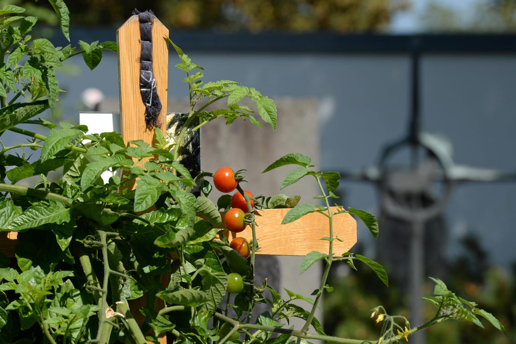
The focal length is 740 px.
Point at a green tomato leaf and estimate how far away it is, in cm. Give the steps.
Location: (40, 216)
Edge pixels: (2, 228), (69, 209)
Size in pixels = sqrt((69 - 2)^2 + (228 - 209)^2) = 70 px
Physical size ≈ 9.1 cm
Distance from the camera = focal length * physical size / size in pixels = 740 * 9.1 / 70 = 96.2 cm
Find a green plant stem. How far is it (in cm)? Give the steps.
Location: (327, 261)
Edge pixels: (304, 332), (319, 179)
Size in pixels = sqrt((319 - 304)^2 + (332 - 179)^2) = 154 px
Physical size ≈ 21.3 cm
Distance from the camera = focal length * physical size / size in pixels = 740 * 21.3 / 154 = 102.4 cm
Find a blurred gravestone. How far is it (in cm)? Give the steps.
Location: (254, 160)
Edge pixels: (244, 103), (316, 342)
Size in pixels = sqrt((316 - 244)^2 + (342 - 103)^2) = 250 px
Physical size ≈ 73.0 cm
Distance from the camera = focal length * physical size / size in pixels = 740 * 73.0 / 250 = 216.1 cm
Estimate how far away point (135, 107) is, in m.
1.14
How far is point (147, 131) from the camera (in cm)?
114.8
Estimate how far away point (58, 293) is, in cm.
99.2
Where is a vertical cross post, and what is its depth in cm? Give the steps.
Location: (132, 80)
Edge pixels: (132, 187), (137, 15)
Size in pixels = sqrt((137 - 132)^2 + (187 - 15)^2) = 172 px
Physical size ≈ 26.4 cm
Distance from the camera = focal length * physical size / size in pixels = 740 * 26.4 / 172 = 113.6 cm
